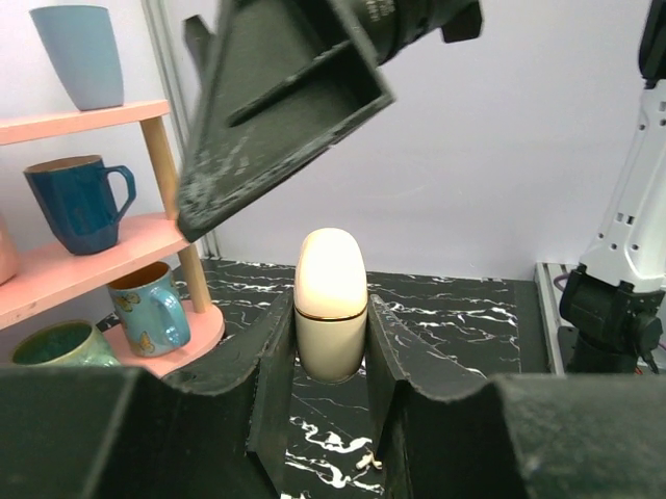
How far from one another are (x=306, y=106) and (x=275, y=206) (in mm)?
768

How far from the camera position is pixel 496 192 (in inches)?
28.83

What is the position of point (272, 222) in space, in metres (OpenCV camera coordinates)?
(-0.141, -0.069, 0.918)

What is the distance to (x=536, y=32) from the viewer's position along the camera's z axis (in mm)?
616

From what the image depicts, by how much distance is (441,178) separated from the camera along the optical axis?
0.752 m

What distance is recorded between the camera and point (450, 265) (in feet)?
2.688

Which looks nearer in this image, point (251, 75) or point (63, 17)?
point (251, 75)

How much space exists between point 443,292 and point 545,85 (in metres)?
0.374

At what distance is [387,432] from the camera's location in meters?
0.076

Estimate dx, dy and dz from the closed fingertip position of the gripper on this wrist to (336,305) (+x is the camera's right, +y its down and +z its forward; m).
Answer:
(0.003, -0.005, -0.036)

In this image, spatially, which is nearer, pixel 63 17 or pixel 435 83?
pixel 63 17

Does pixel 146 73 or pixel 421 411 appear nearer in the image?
pixel 421 411

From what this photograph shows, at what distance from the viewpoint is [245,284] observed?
812 millimetres

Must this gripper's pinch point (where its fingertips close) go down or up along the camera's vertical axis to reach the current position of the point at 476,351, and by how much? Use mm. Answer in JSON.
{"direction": "down", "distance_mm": 118}

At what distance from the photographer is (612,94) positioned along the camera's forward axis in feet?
2.034

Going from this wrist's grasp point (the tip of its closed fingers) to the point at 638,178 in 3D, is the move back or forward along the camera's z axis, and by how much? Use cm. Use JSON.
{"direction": "forward", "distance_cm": 23.0}

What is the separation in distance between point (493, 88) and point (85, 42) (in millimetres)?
585

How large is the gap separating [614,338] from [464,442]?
0.464 metres

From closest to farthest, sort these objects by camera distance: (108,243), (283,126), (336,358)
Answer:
(336,358) < (283,126) < (108,243)

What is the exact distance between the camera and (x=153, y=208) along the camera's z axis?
0.840 meters

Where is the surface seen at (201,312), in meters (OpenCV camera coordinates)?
(-0.220, 0.098, 0.670)

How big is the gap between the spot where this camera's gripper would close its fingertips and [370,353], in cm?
4.2

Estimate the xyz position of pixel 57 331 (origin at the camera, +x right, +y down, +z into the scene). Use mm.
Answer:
(-355, 100, 515)

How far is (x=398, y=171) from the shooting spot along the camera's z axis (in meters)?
0.772

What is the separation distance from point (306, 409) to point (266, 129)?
17.01 inches

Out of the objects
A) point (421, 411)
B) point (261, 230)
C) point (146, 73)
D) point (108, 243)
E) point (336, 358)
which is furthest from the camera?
point (261, 230)

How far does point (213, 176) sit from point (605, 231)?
1.376 ft
